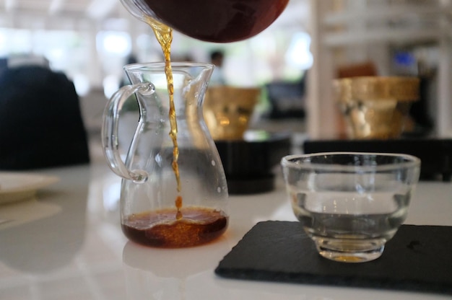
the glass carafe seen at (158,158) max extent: 15 centimetres.
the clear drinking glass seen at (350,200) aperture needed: 8 centimetres.
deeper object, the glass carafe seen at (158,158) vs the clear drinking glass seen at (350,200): The glass carafe.
